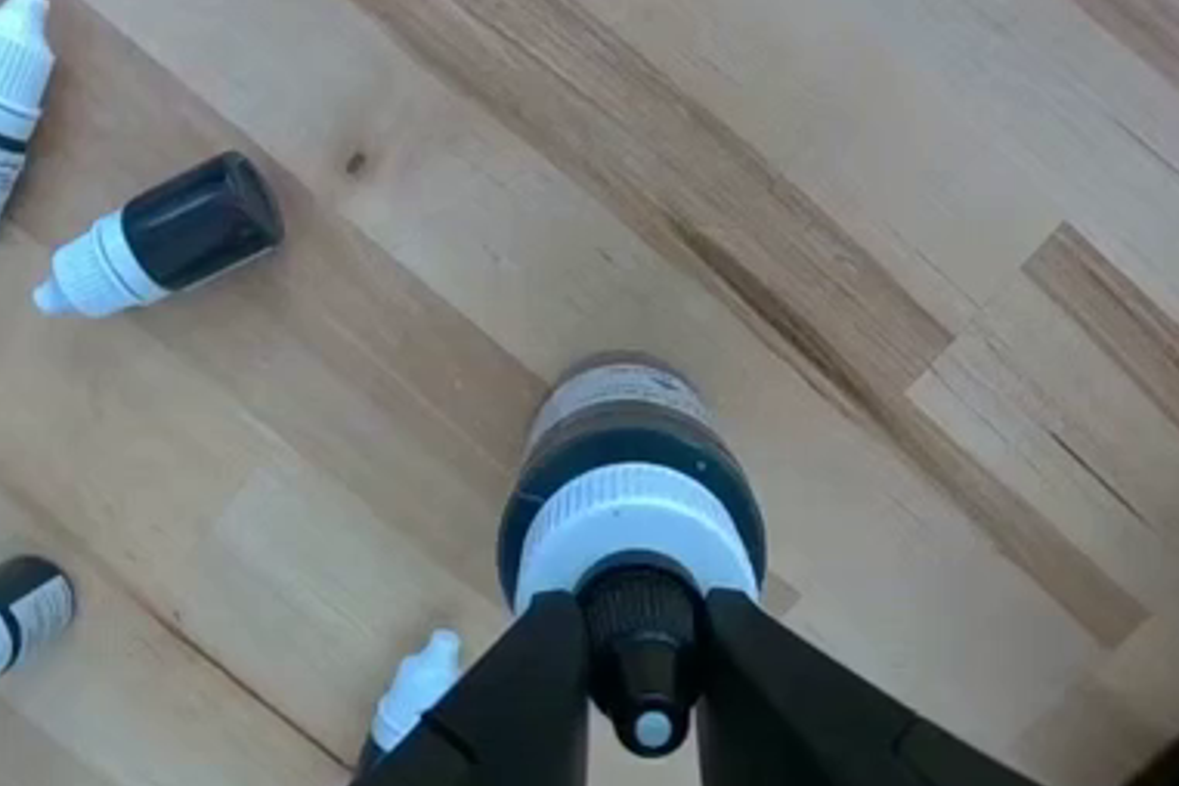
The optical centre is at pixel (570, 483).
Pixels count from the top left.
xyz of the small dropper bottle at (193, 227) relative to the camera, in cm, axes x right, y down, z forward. (-6.6, -4.5, 18.0)
